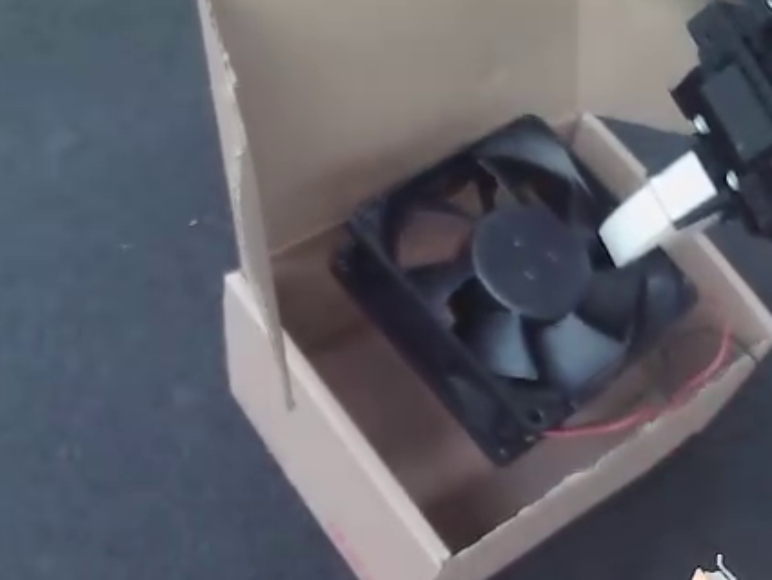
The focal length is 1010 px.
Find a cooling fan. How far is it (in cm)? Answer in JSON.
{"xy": [478, 262], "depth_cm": 32.1}
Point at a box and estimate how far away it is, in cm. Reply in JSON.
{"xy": [349, 80], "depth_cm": 30.7}
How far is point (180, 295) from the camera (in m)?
0.445
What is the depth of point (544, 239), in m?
0.324
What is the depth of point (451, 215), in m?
0.352
